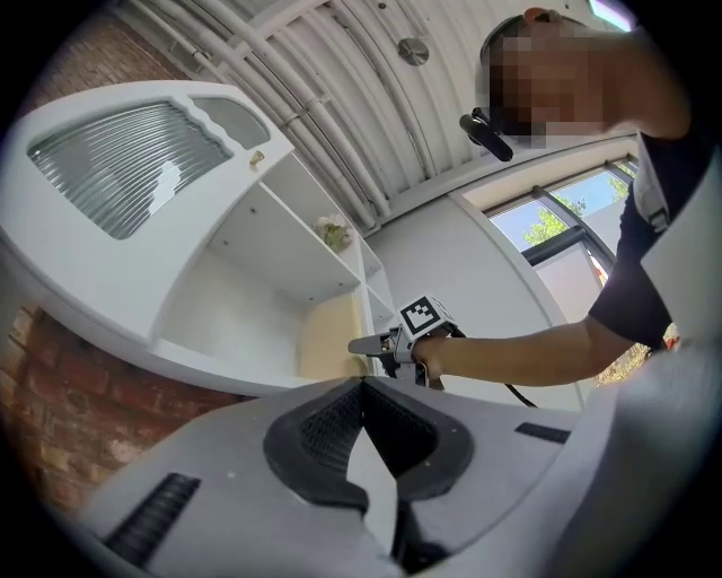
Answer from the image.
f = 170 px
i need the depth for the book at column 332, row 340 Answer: About 0.413 m.
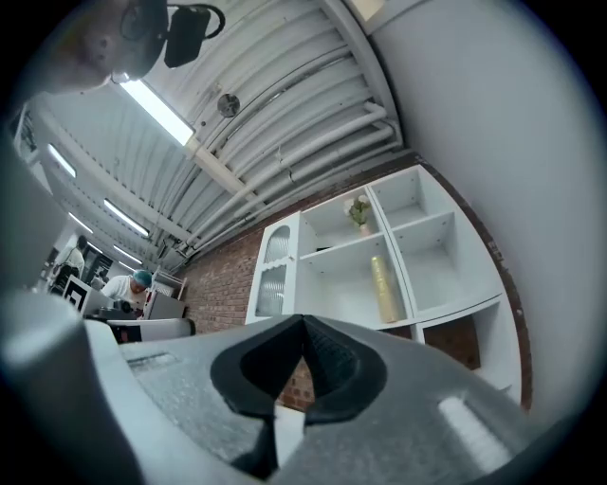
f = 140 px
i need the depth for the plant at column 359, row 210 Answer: About 0.732 m.
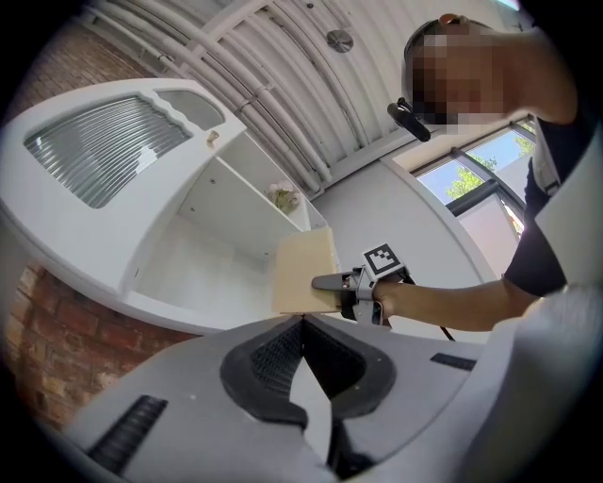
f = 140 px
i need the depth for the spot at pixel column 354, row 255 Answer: About 1.169 m.
